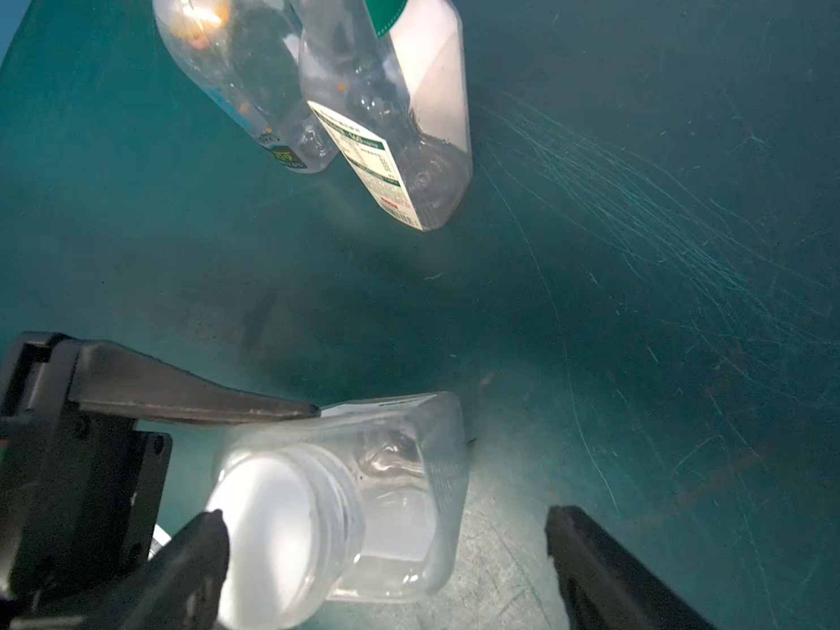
The slim labelled bottle at (231, 41) appears at a camera distance of 19.2cm.
The left/right displacement of the slim labelled bottle at (231, 41) relative to the tool tip is 7.8cm to the left.
Judging by the wrist camera, the tool tip reaches alignment with the slim labelled bottle at (231, 41) by moving up.
